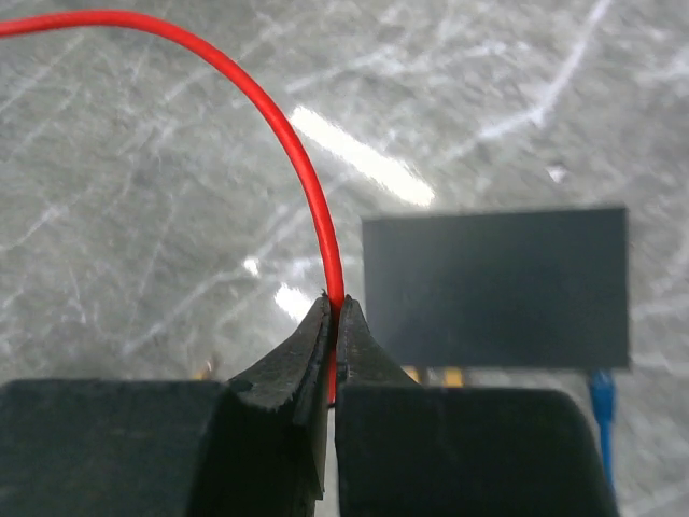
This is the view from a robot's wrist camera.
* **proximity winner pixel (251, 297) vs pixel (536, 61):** pixel (536, 61)
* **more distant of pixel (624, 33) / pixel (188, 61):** pixel (188, 61)
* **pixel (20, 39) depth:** 35.5 centimetres
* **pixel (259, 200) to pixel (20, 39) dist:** 25.7 centimetres
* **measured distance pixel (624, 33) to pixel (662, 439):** 26.0 centimetres
